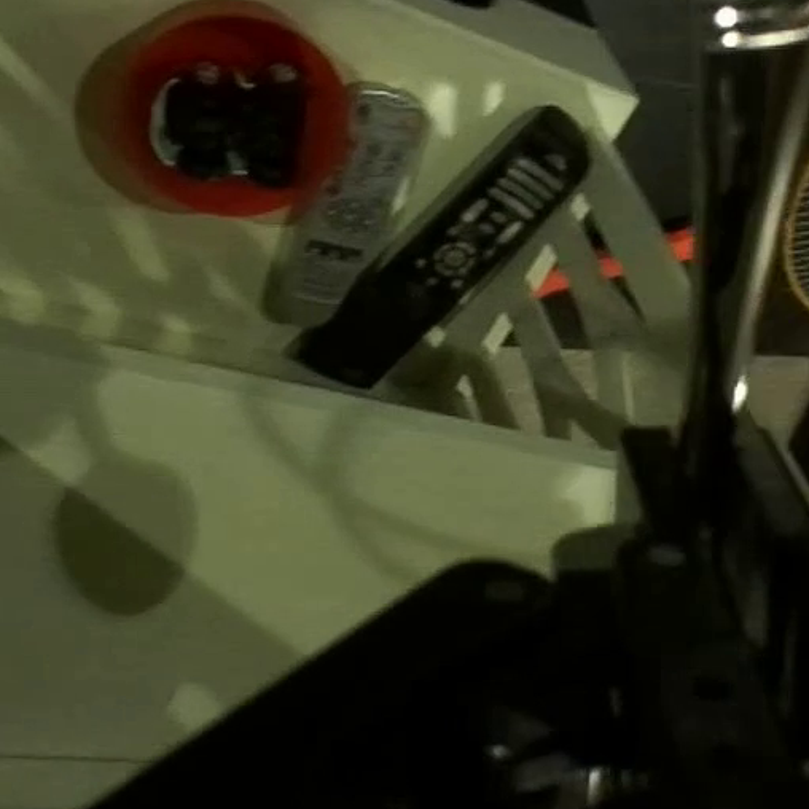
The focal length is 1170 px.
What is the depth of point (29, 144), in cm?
64.5
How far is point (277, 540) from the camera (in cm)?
43.3
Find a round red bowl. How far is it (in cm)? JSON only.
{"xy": [322, 109], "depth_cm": 61.6}
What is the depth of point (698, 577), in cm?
12.4
